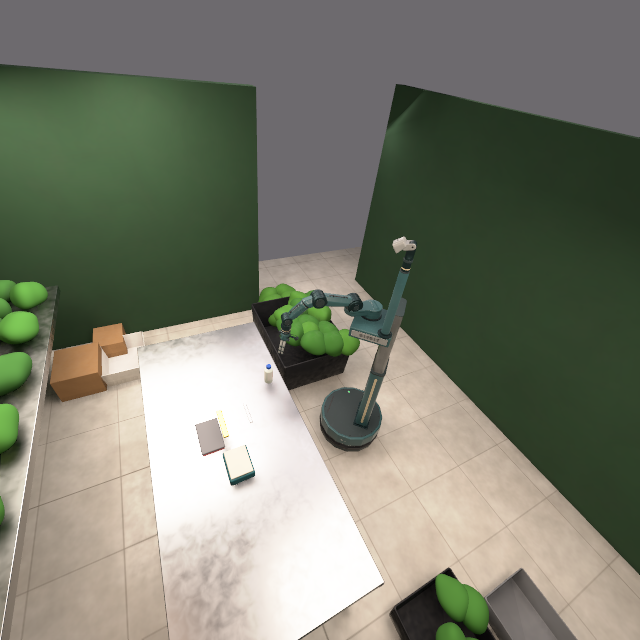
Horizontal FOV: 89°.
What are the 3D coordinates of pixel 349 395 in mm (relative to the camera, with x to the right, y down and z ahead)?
(266, 680, 2917)

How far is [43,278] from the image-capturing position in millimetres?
2811

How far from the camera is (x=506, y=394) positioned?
2948mm

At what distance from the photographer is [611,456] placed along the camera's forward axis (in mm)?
2293

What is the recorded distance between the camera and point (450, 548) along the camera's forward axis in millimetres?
2293

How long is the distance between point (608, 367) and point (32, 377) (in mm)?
3683

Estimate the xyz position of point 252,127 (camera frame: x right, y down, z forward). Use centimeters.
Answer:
(-58.6, -167.1, 281.2)

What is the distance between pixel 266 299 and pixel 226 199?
4.005 feet

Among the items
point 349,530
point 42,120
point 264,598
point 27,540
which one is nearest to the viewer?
point 264,598

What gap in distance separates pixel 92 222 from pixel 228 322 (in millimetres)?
1632

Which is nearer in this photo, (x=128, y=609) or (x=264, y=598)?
(x=264, y=598)

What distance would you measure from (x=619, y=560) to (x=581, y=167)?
2785 mm

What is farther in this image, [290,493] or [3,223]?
[3,223]

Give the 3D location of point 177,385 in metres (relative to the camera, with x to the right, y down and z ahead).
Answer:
(-0.914, 0.420, 2.078)

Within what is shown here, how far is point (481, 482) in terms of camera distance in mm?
2685

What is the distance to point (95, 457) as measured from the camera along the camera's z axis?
2504 mm

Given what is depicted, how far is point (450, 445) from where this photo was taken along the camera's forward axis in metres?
2.916

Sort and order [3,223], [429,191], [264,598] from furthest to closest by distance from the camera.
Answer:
[429,191] > [3,223] > [264,598]

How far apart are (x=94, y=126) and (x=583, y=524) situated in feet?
15.577

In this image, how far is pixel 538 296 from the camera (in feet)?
8.229

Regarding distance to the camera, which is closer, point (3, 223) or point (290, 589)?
point (290, 589)

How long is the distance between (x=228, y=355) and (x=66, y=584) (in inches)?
63.85

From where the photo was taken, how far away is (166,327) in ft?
12.033
